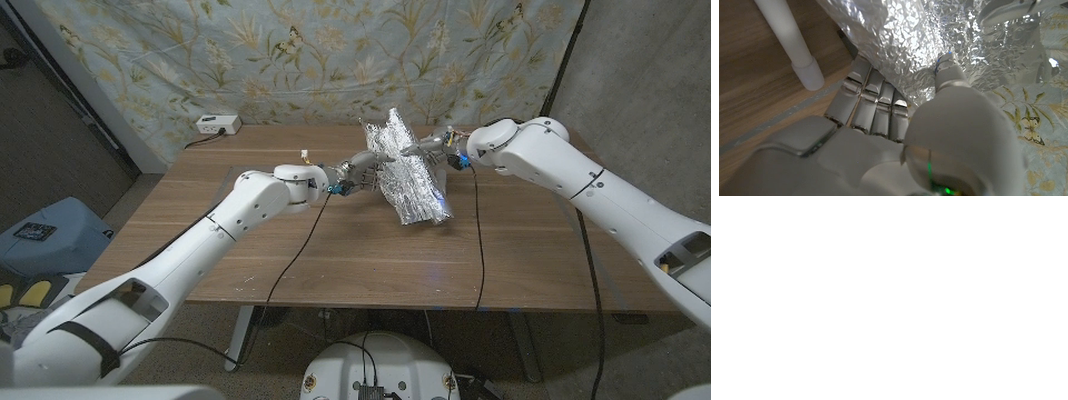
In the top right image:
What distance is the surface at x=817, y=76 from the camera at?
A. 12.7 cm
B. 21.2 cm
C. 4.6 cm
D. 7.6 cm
B
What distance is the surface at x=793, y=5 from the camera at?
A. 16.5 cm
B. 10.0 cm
A
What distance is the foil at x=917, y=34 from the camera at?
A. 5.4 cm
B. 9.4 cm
B
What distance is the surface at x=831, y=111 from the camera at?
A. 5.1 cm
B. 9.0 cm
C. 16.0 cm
B
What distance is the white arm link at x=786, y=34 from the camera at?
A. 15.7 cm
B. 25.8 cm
A
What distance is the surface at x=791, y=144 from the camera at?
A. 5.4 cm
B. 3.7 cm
A
